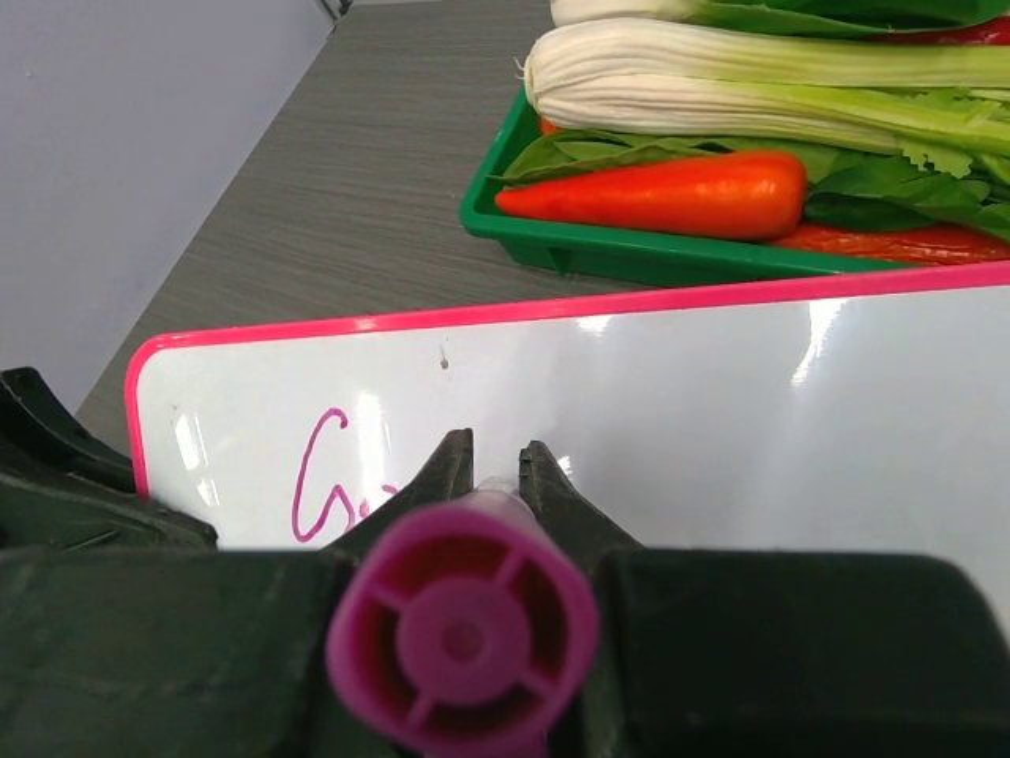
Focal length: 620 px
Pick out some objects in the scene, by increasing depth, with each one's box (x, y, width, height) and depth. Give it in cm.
1. whiteboard with pink frame: [126, 264, 884, 365], 15.1 cm
2. celery stalk: [527, 73, 483, 104], 27.2 cm
3. red chili pepper: [772, 224, 238, 41], 27.4 cm
4. green leafy vegetable: [500, 129, 510, 113], 28.5 cm
5. red chili pepper: [496, 150, 310, 92], 28.9 cm
6. celery stalk: [530, 19, 480, 74], 32.1 cm
7. green plastic tray: [461, 92, 443, 195], 33.2 cm

